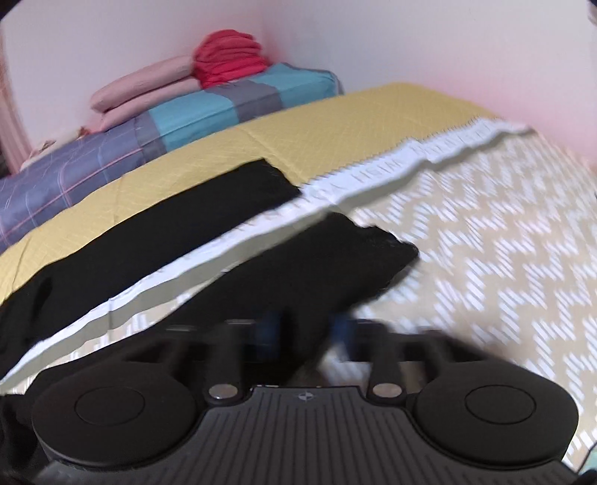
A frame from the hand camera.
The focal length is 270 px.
Question: For this image, is the camera closer to the point at (437, 38) or not, when compared with the point at (174, 223)?
Answer: Nope.

Question: Work out whether the point at (104, 299) or the point at (507, 155) is the more distant one.
Answer: The point at (507, 155).

Question: So how far away from us is the point at (299, 166) in this picture?
Answer: About 31.5 centimeters.

Question: Answer this for the image: the point at (337, 203) closer to the camera than the point at (382, 95)?
Answer: Yep.

